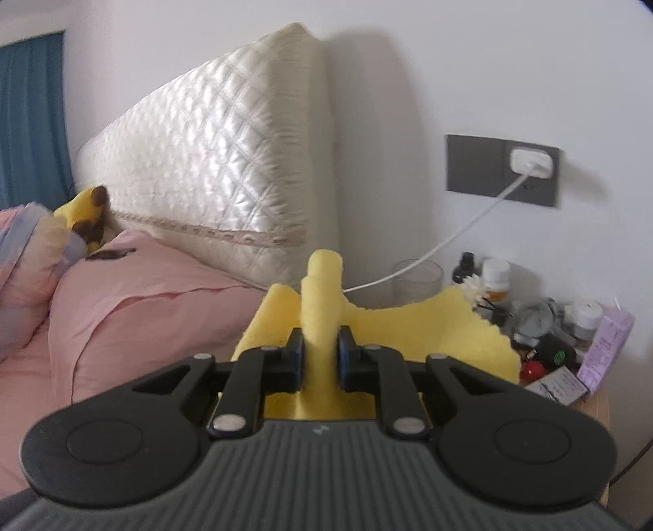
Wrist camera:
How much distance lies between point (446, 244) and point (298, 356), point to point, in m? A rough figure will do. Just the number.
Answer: 0.41
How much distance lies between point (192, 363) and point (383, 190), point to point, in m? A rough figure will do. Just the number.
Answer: 0.44
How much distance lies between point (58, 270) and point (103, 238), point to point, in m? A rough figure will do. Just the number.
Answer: 0.42
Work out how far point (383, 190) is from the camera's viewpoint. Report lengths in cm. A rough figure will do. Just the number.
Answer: 47
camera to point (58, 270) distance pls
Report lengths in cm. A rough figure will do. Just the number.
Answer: 58
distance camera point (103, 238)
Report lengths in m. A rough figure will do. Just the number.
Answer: 0.96
